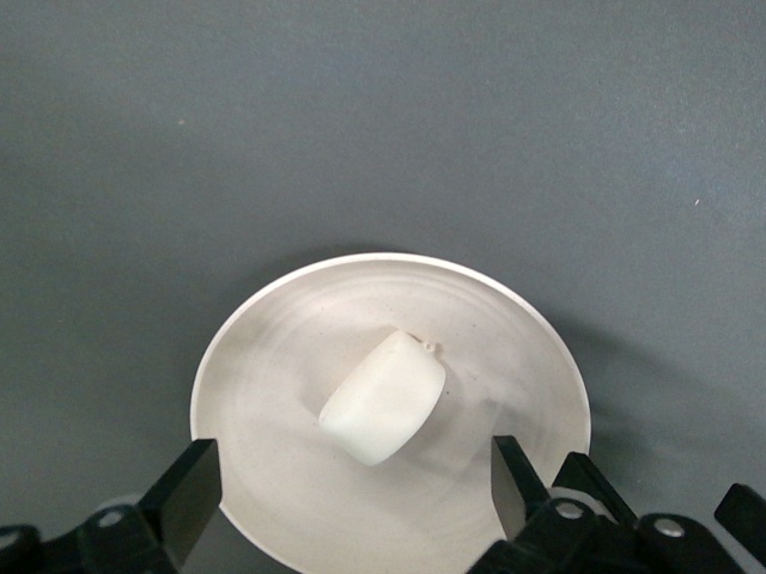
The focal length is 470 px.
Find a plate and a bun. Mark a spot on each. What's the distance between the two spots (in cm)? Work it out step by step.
Plate: pixel (263, 359), depth: about 23.2 cm
Bun: pixel (383, 411), depth: about 22.0 cm
Difference across the image: about 6.4 cm
Depth difference = 23.2 - 22.0 = 1.2 cm
Total distance = sqrt(difference across the image^2 + depth difference^2) = sqrt(6.4^2 + 1.2^2) = 6.5 cm
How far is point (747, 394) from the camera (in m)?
0.24
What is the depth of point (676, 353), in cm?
23.7
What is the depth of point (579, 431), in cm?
22.2
